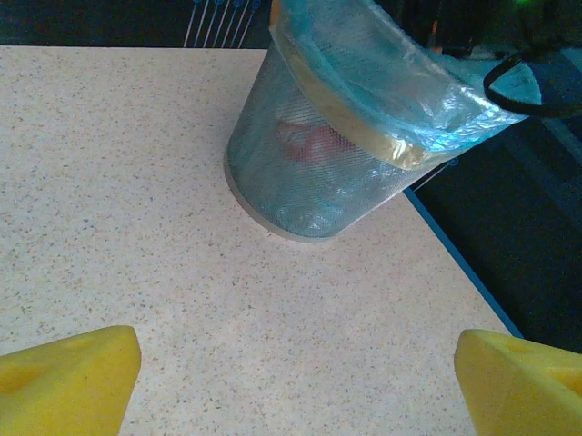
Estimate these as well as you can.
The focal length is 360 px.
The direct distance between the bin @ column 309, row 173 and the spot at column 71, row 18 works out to 36 centimeters.
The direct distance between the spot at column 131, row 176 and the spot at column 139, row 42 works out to 24 centimeters.
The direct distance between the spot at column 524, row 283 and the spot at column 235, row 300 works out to 50 centimeters.
